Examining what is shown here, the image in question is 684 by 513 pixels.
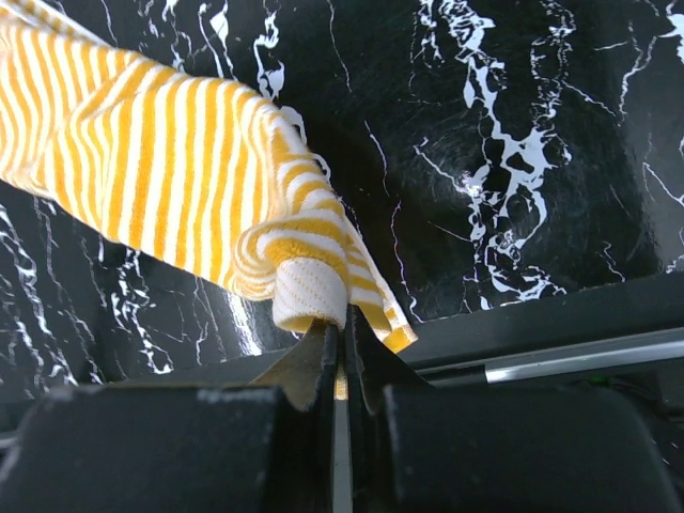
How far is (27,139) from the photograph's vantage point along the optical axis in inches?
14.41

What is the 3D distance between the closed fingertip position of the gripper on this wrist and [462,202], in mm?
164

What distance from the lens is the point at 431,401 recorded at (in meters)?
0.034

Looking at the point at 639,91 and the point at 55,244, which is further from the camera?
the point at 55,244

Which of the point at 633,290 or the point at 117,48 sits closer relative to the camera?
the point at 633,290

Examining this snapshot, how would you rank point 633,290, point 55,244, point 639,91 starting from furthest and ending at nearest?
1. point 55,244
2. point 633,290
3. point 639,91

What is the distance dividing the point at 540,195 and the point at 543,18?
10.4cm

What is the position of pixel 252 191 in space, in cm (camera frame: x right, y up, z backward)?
(-6.7, 5.0, -30.1)

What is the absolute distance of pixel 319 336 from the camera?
0.370 ft

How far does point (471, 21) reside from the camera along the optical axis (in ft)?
0.849

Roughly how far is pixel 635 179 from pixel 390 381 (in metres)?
0.242

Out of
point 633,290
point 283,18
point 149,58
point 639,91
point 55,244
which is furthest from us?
point 55,244

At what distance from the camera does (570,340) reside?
0.926 ft

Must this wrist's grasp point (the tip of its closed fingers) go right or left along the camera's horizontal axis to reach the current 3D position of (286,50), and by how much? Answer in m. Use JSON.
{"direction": "left", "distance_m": 0.041}

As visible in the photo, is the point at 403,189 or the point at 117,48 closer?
the point at 403,189

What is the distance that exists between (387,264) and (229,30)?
0.210 metres

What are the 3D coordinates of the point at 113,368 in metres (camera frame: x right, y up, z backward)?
(-0.230, -0.106, -0.411)

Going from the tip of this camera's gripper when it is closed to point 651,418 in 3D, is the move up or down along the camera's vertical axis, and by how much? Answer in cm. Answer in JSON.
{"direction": "down", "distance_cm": 6.7}

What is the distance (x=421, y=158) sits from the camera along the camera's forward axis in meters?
0.283

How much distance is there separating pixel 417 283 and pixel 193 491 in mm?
277

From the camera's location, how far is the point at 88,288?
1.318ft

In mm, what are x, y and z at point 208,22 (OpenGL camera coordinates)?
(-104, 180, -314)

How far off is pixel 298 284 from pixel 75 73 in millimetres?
319

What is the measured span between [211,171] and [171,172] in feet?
0.114

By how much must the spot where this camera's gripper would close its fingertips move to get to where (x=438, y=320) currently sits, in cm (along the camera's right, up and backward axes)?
(6.8, -2.3, -15.3)

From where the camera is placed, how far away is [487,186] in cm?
27.3

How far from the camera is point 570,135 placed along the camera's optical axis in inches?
9.97
